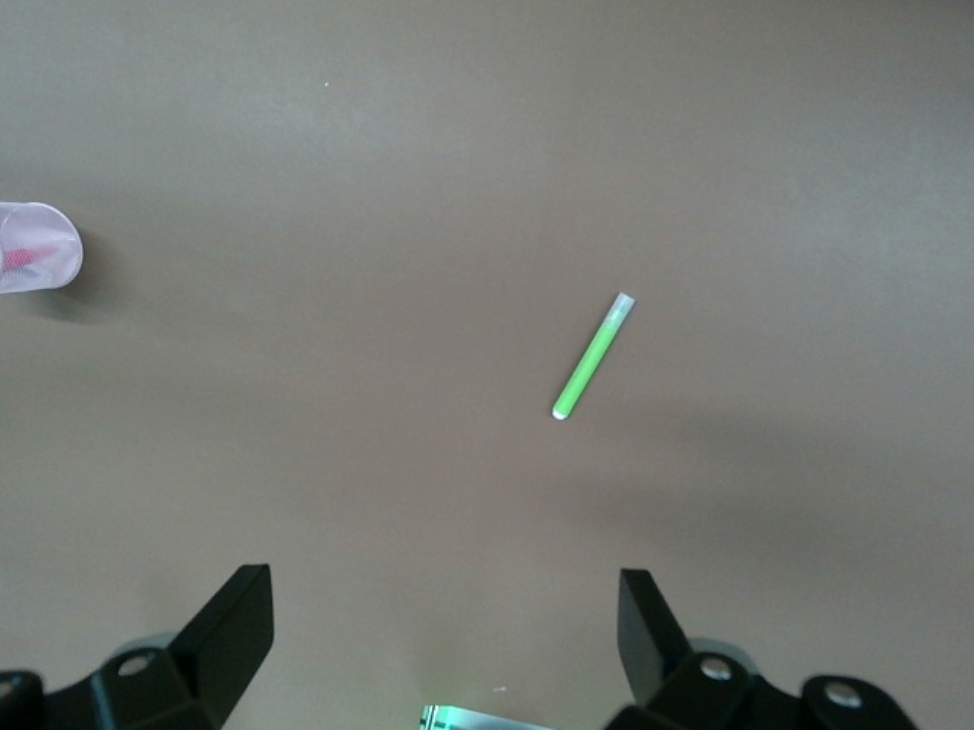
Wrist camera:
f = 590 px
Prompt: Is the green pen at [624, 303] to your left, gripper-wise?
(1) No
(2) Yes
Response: (1)

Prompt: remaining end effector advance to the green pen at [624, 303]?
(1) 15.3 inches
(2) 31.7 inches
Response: (1)

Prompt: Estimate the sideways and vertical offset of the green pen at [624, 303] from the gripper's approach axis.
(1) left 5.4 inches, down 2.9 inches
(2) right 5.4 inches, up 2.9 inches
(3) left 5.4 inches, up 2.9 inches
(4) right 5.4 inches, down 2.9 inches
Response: (2)

